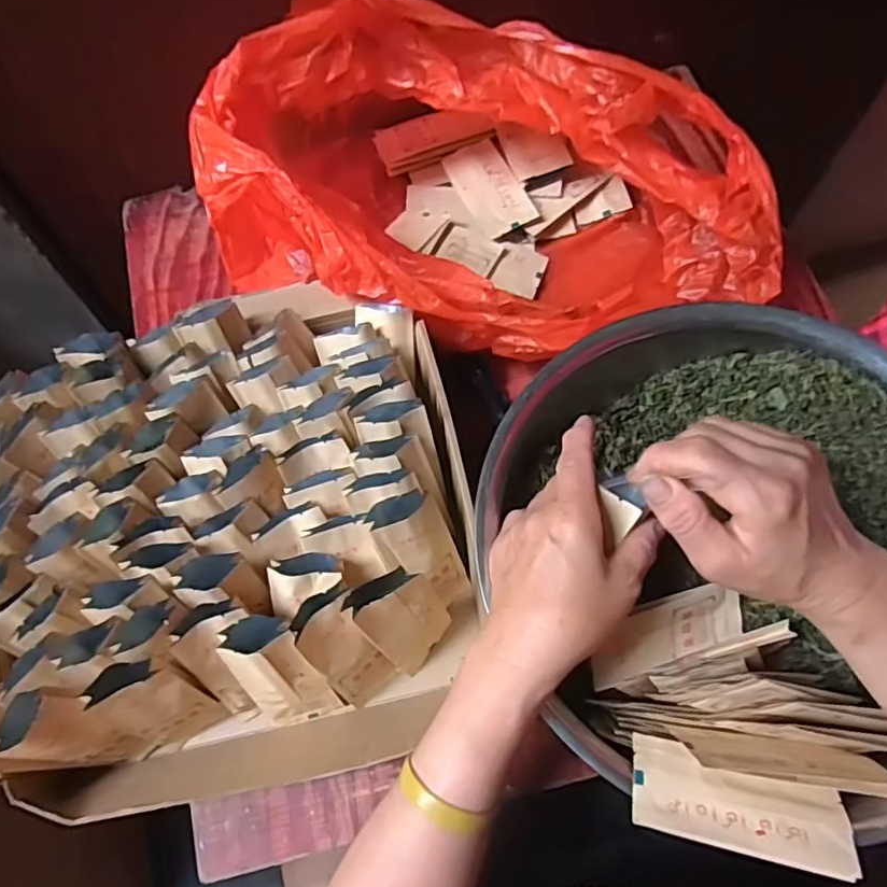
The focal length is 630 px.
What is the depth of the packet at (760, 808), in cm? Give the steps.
Endpoints: (633, 777), (855, 842)
Actual span ~ 12.5 cm
Span in the image = sqrt((855 - 633)**2 + (842 - 777)**2) = 231 px
Depth = focal length * actual span / span in the image = 630 * 12.5 / 231 = 34.1 cm
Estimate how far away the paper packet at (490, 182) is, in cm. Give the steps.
Endpoints: (464, 146), (512, 230)
Actual span ~ 9.2 cm
Span in the image = sqrt((512 - 464)**2 + (230 - 146)**2) = 97 px
Depth = focal length * actual span / span in the image = 630 * 9.2 / 97 = 59.8 cm
